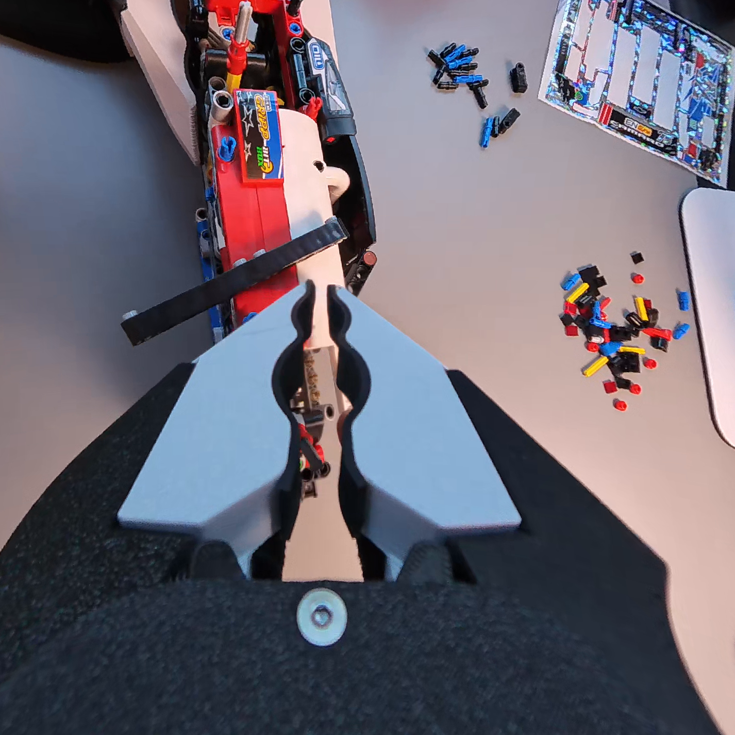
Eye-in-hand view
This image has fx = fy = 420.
Note to self: check how much farther point [9, 164] is from the camera than point [661, 636]. Report lengths in centimeters. Round it. 15
How far is point [303, 30] from where the picture was taken? Report lengths in centimeters. Round it. 17
Point [246, 700] and point [103, 477]: which one is nearer to the camera? point [246, 700]
Is point [352, 388] at less than 30 centimetres from the camera? Return a boolean. true
Taking depth into account, what's the distance between point [9, 164] and point [661, 636]? Report lengths in centimeters. Round it. 33
Measure how far point [303, 30] and point [284, 467] are from each other. Report lengths in centimeters. Round it. 19
